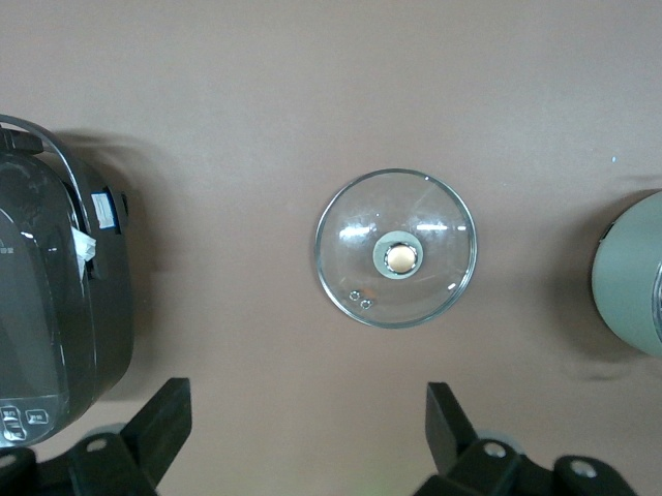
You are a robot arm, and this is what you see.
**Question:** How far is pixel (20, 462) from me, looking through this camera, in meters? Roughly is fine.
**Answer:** About 0.10 m.

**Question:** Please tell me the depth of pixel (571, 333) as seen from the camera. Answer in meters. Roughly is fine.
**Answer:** Approximately 0.62 m.

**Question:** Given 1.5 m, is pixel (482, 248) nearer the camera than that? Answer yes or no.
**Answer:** yes

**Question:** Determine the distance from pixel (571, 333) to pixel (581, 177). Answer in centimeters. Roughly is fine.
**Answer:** Around 24 cm.

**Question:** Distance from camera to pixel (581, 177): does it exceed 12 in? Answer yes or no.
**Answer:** yes

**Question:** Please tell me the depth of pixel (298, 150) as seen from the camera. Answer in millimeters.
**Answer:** The camera is 580 mm from pixel (298, 150).

